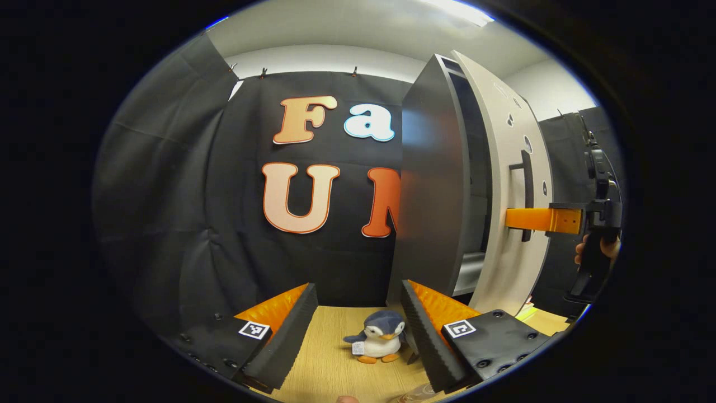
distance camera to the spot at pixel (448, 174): 0.297 metres
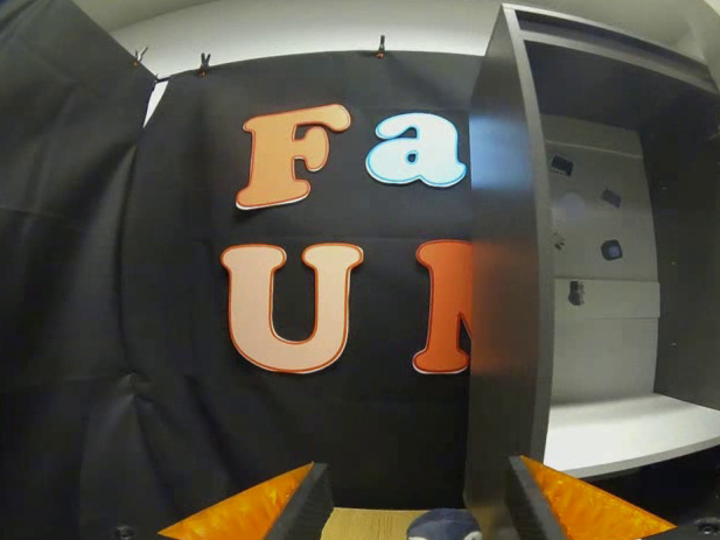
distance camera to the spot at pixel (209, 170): 0.905 metres
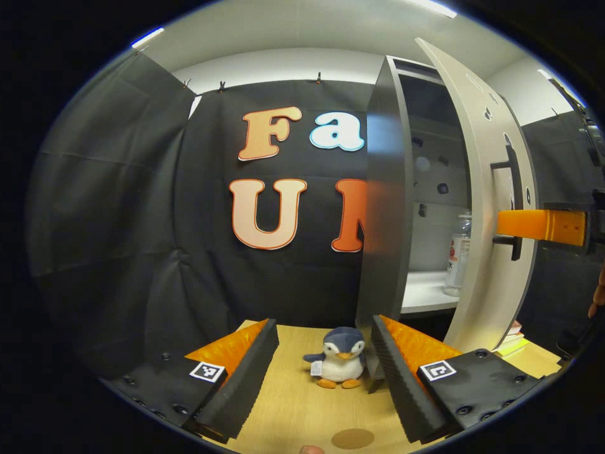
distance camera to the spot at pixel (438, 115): 0.479 metres
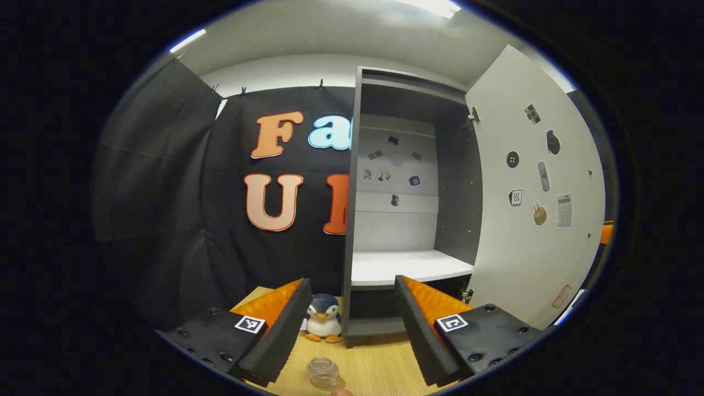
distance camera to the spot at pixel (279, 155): 0.825 metres
